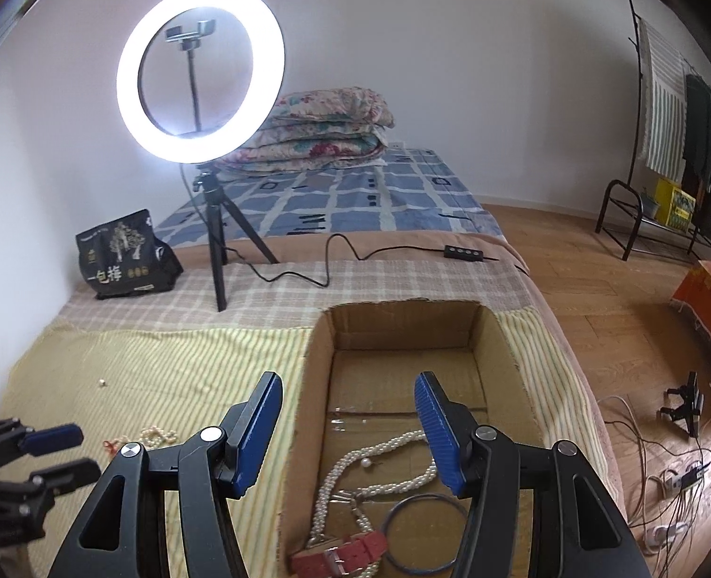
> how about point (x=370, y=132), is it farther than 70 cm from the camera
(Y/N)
Y
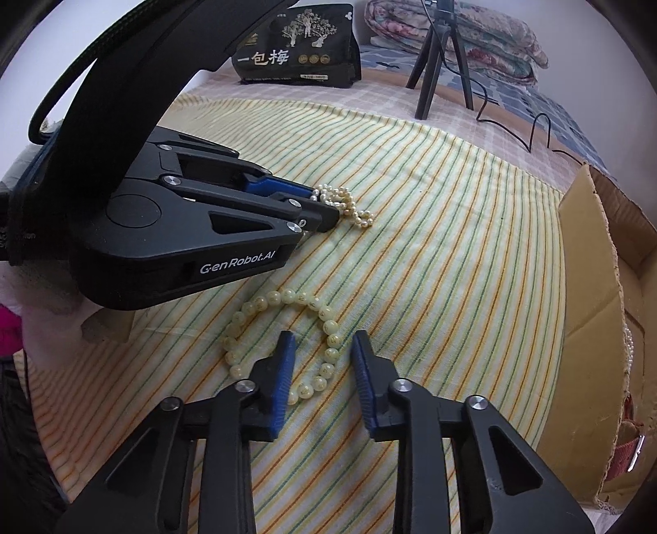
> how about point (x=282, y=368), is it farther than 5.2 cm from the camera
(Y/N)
Y
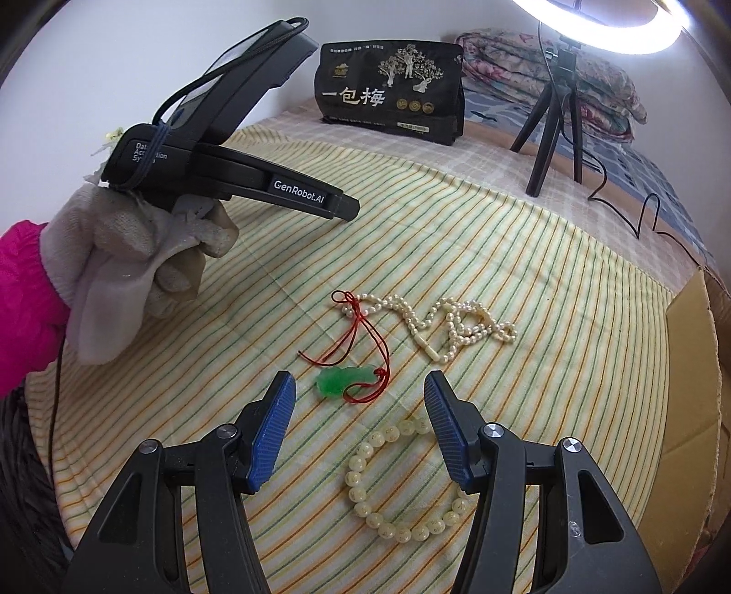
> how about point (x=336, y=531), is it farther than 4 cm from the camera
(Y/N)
Y
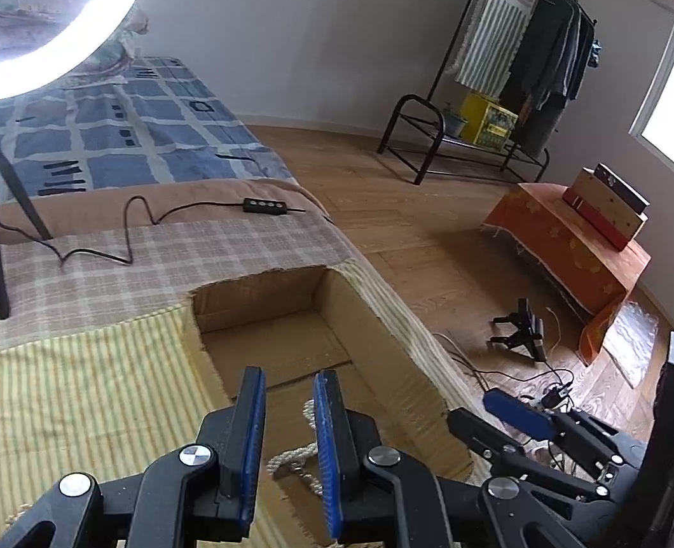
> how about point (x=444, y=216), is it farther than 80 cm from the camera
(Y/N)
Y
